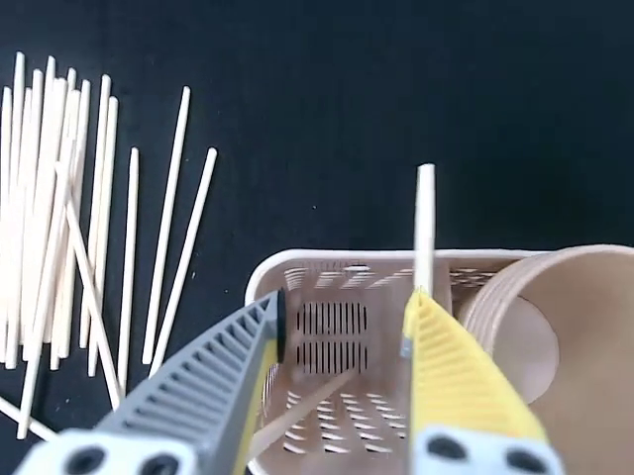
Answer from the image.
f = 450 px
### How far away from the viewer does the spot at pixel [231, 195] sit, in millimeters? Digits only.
328

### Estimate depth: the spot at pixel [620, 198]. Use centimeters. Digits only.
33.4

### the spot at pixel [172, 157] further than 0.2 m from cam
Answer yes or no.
Yes.

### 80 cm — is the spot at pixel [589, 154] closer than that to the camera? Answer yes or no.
Yes.

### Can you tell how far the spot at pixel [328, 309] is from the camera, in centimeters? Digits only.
31.0

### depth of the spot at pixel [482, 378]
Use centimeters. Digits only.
9.4

